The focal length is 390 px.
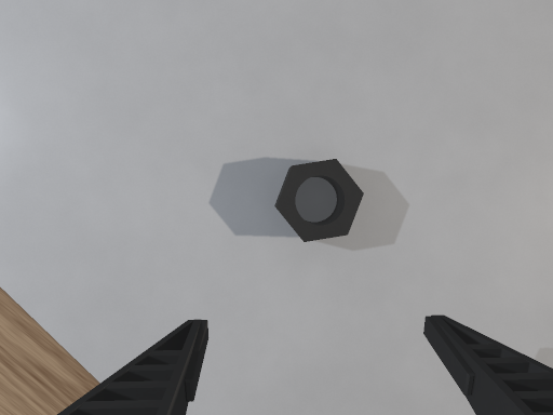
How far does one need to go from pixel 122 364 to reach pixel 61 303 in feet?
0.154

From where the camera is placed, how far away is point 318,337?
0.719 ft

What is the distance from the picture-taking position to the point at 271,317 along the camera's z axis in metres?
0.218

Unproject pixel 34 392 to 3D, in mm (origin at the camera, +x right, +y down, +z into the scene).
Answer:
(-132, 101, 215)

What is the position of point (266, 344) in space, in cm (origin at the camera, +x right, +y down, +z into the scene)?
(-0.6, 7.6, 21.8)

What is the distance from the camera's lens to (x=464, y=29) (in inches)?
8.48

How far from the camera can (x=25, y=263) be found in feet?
0.691

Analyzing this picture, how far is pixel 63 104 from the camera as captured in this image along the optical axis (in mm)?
208

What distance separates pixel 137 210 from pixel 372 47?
154 mm

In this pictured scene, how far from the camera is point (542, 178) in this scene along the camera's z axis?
22.1 centimetres

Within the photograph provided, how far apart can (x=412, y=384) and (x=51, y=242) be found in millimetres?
213

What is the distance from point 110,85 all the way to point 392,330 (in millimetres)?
203

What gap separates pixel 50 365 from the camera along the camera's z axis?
21.4 centimetres

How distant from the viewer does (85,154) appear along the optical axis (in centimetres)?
21.0
